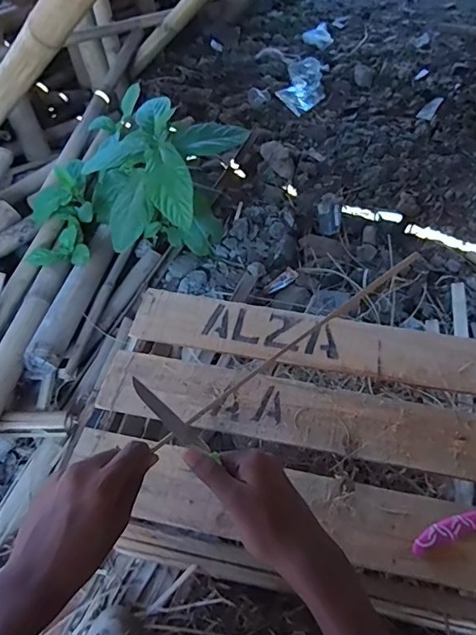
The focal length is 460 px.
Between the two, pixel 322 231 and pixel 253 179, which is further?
pixel 253 179

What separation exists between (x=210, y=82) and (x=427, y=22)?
1.26 m

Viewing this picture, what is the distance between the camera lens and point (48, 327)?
41.02 inches

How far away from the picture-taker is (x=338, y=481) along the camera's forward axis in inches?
21.55

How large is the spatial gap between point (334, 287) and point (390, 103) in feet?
3.43

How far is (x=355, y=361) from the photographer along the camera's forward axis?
655 millimetres

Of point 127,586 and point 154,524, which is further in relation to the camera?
point 127,586

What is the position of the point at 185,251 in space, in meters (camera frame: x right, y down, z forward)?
(-0.154, -0.196, 1.364)

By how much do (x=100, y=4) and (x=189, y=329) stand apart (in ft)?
4.83

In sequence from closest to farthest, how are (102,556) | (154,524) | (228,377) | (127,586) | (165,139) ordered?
1. (102,556)
2. (154,524)
3. (228,377)
4. (127,586)
5. (165,139)

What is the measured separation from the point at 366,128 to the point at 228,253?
81.3cm

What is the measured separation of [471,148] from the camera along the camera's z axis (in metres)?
1.61

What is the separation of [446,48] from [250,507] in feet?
8.19

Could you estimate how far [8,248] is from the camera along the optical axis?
1.25 m

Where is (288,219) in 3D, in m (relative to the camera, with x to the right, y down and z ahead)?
(0.160, -0.312, 1.450)

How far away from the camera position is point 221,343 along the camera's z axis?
67.9 cm

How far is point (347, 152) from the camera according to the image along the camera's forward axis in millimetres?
1650

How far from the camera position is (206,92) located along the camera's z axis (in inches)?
76.09

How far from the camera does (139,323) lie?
0.71 metres

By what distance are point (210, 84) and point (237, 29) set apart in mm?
575

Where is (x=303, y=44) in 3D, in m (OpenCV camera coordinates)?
(0.323, -1.335, 2.259)

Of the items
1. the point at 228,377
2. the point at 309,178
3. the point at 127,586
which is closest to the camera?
the point at 228,377

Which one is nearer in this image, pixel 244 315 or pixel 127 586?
pixel 244 315
